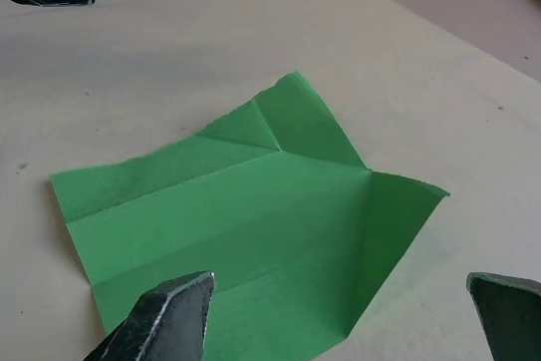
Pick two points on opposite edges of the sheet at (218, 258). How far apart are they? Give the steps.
Physical size ≈ 14.3 cm
Edges: (98, 310), (406, 178)
Size in the image = √((406 - 98)² + (310 - 178)²) = 335 px
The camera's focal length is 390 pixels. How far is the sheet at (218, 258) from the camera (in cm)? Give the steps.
Distance = focal length · physical size / size in the image = 390 · 14.3 / 335 = 16.6 cm
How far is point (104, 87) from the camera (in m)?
0.230
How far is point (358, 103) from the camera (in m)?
0.218
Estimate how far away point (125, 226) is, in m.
0.168
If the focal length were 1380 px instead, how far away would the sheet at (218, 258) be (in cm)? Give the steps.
Distance = focal length · physical size / size in the image = 1380 · 14.3 / 335 = 58.9 cm
